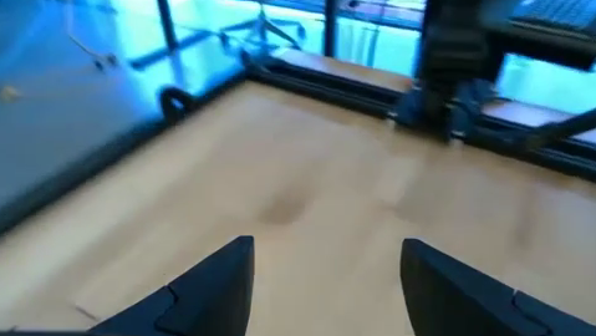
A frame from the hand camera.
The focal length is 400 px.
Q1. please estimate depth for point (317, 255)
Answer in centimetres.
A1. 46.0

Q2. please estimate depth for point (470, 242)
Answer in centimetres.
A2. 47.8

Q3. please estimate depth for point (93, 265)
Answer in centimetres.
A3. 44.8

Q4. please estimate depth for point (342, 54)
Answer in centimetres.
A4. 254.5

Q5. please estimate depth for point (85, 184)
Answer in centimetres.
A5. 55.9

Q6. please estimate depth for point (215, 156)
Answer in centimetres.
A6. 61.3

